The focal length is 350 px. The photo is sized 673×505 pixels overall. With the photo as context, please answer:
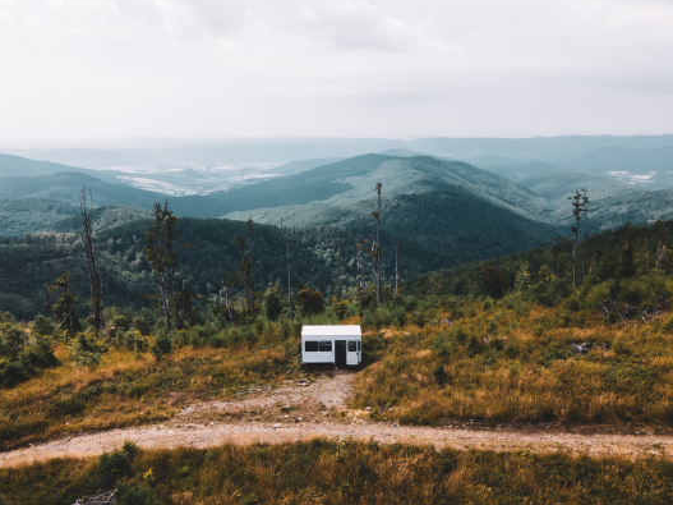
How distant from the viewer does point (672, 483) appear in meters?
10.4

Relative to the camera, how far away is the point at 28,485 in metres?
12.1

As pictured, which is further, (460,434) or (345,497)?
(460,434)

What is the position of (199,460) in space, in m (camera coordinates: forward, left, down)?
(13.11, 5.04, 7.68)

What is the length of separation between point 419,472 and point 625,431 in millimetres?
7657

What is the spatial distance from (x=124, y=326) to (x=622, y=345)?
47887mm

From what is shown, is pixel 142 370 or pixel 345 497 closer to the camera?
pixel 345 497

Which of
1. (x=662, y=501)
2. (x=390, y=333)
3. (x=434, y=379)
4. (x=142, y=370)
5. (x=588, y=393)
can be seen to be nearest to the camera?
(x=662, y=501)

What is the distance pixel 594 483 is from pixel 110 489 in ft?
49.8

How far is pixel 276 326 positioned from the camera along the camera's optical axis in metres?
31.5

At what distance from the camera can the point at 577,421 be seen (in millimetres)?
13772

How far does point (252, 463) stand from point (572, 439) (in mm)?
11414

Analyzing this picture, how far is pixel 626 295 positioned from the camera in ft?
71.9

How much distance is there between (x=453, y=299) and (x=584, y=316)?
34.3 feet

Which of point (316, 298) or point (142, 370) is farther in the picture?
point (316, 298)

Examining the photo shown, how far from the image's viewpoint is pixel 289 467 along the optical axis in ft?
40.8

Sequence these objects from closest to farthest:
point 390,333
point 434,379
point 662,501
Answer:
1. point 662,501
2. point 434,379
3. point 390,333

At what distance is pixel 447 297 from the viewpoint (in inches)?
1305

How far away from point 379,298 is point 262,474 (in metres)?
32.5

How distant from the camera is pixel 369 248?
3932cm

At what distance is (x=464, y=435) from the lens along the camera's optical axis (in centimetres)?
1384

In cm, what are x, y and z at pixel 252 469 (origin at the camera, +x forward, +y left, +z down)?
(1230, 291, 749)

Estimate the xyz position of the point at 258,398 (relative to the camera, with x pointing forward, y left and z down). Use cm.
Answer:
(1871, 411, 769)
